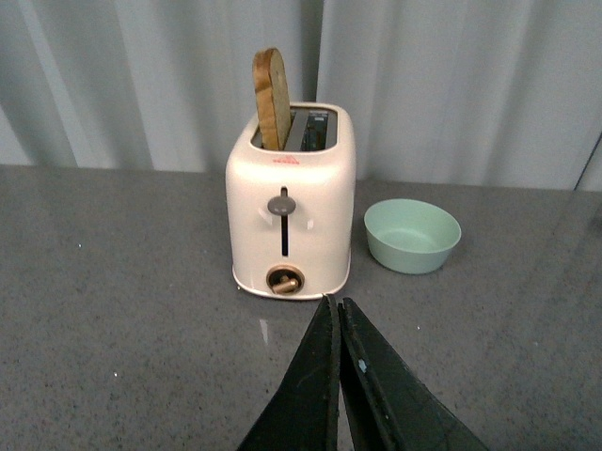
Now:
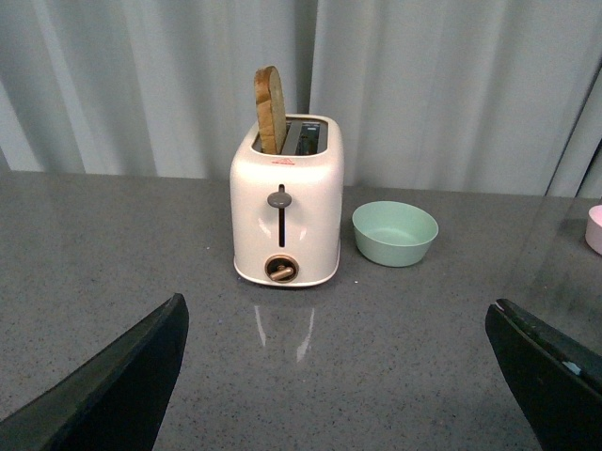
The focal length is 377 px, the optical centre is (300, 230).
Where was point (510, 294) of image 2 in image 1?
[542, 307]
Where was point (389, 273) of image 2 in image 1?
[406, 282]
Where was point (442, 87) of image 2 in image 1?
[464, 71]
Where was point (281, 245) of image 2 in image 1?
[284, 254]
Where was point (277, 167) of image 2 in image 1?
[279, 167]
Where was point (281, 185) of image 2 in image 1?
[284, 188]
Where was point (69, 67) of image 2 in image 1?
[52, 51]
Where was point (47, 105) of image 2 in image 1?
[33, 94]
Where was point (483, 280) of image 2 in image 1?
[510, 290]
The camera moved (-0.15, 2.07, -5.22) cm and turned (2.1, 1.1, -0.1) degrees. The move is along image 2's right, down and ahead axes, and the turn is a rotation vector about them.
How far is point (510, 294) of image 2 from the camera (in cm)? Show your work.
Match in image 1: (542, 307)
Lens distortion: small
With the camera's turn undone = (542, 307) rotated by (-2.1, -1.1, 0.1) degrees = (534, 321)
Parallax in y = 321 − 294 = 27 px
Pixels from centre = 321 − 230 = 91 px
Depth = (focal length × move down − pixels from centre × move ahead) / parallax = (377 × 2.07 − 91 × (-5.22)) / 27 = (780.39 − (-475.02)) / 27 = 1255.41 / 27 = 46.5 cm
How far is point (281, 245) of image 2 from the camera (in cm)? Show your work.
Match in image 1: (284, 254)
Lens distortion: small
With the camera's turn undone = (284, 254) rotated by (-2.1, -1.1, 0.1) degrees = (277, 268)
Parallax in y = 268 − 245 = 23 px
Pixels from centre = 268 − 230 = 38 px
Depth = (focal length × move down − pixels from centre × move ahead) / parallax = (377 × 2.07 − 38 × (-5.22)) / 23 = (780.39 − (-198.36)) / 23 = 978.75 / 23 = 42.6 cm
